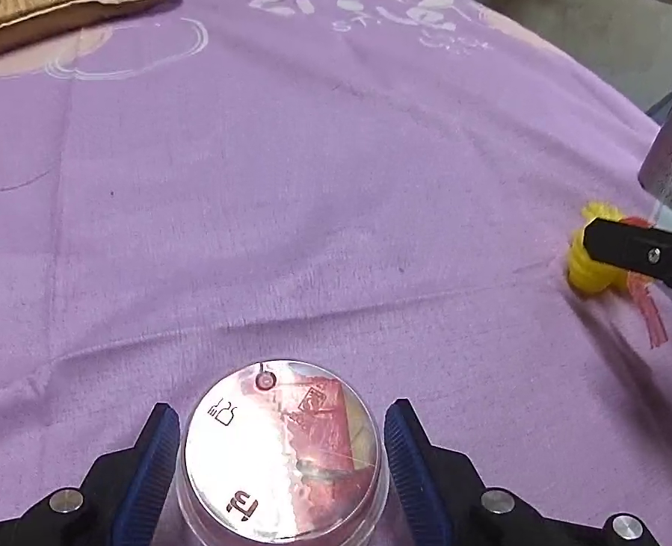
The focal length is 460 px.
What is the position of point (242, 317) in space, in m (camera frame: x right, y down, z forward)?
(-0.034, 0.016, 0.165)

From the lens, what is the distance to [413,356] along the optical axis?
16.6cm

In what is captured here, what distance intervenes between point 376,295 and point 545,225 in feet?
0.384

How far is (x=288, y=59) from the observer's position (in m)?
0.332

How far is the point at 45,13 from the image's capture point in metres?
0.331

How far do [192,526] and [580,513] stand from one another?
13.0 cm

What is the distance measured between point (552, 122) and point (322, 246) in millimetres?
253

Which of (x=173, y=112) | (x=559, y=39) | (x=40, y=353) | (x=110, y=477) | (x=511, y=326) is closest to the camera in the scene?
(x=110, y=477)

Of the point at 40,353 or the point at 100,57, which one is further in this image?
the point at 100,57

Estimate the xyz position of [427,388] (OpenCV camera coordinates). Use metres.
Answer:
(0.033, 0.040, 0.158)

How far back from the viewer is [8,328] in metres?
0.144

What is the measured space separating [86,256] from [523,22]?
1.538 meters

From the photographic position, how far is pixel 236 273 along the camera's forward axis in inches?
7.07

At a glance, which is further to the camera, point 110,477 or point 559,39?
point 559,39

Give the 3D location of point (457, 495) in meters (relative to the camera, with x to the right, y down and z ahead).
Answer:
(0.024, 0.042, 0.078)

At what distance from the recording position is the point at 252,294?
0.173m

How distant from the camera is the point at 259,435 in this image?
0.108 meters

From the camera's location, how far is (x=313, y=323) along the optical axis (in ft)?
0.552

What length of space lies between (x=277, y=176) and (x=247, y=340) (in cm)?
9.8

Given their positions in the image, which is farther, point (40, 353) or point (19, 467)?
point (40, 353)

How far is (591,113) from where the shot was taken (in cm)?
36.7

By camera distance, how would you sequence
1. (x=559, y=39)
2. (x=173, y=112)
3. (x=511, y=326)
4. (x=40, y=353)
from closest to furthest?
(x=40, y=353), (x=511, y=326), (x=173, y=112), (x=559, y=39)

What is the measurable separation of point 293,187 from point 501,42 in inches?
15.34
